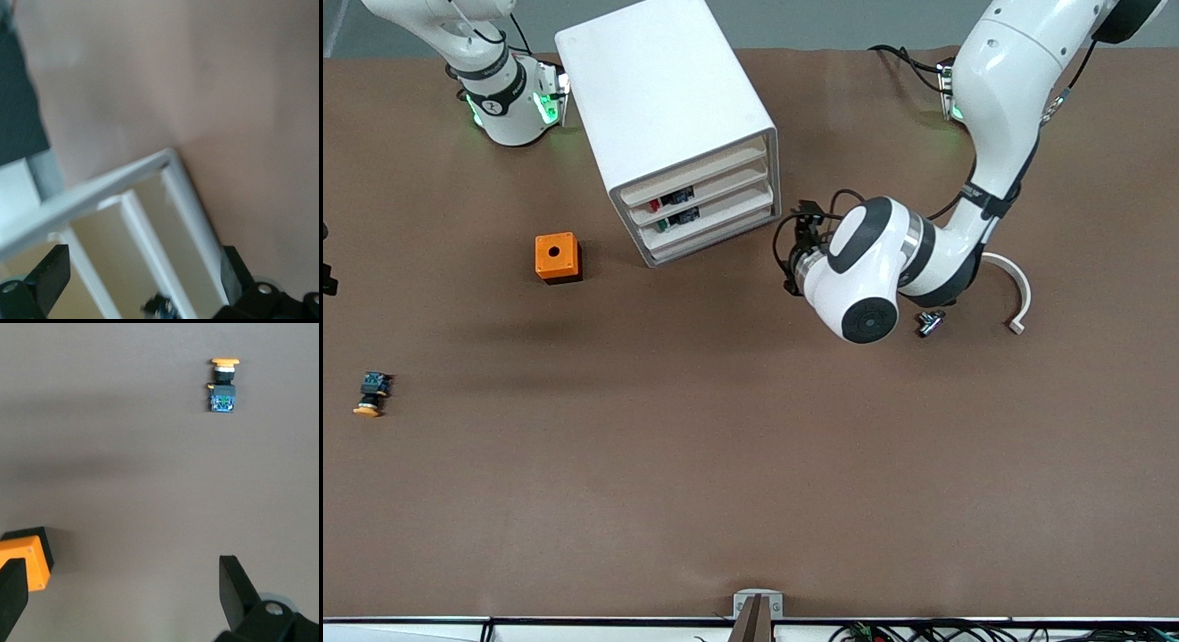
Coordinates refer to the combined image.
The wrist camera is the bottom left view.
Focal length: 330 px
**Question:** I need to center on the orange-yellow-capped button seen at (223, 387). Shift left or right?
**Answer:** right

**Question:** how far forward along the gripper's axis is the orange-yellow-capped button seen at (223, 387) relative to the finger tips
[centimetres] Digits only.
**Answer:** 31.9

